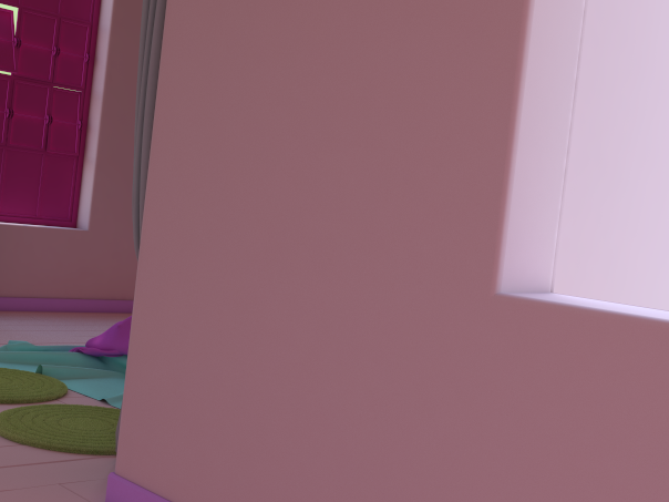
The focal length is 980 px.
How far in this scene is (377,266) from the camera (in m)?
2.55

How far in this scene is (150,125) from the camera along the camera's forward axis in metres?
3.33

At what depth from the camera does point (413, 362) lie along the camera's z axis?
246 cm

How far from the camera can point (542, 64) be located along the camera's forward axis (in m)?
2.35

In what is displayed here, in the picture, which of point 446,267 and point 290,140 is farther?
point 290,140

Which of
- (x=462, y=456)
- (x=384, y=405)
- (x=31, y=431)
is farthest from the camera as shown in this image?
(x=31, y=431)

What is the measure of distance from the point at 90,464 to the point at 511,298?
2.12 meters

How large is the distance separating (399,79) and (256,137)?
55 centimetres

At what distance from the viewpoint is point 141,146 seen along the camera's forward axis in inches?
133

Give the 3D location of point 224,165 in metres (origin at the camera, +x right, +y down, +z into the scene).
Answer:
(-0.34, -0.26, 2.99)

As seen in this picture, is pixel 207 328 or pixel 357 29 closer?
pixel 357 29

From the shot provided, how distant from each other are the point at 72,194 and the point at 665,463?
7.06 meters

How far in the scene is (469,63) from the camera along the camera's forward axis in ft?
7.83

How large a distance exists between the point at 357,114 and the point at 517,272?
0.61m

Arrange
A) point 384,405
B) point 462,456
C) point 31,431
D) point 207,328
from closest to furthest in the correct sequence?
point 462,456 < point 384,405 < point 207,328 < point 31,431

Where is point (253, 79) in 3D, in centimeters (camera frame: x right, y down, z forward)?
(-24, -51, 292)

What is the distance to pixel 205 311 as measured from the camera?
301cm

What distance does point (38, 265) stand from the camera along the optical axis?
797cm

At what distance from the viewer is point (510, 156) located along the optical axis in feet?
7.55

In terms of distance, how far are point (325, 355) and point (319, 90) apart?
0.73 m

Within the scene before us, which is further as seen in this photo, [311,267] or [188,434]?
[188,434]

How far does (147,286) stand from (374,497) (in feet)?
3.70

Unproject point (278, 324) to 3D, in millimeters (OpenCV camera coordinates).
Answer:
(-160, 207, 2791)
